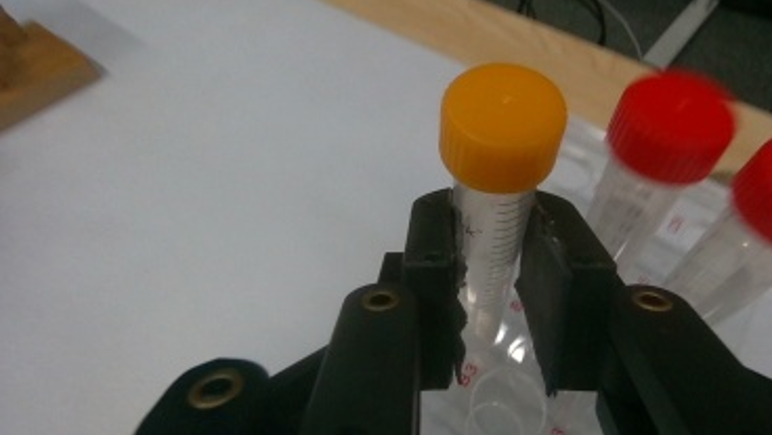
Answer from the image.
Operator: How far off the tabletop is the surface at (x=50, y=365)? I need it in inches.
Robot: about 0.0 inches
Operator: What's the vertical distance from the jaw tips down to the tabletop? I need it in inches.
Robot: about 3.5 inches
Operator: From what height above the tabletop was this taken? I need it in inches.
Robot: about 7.2 inches
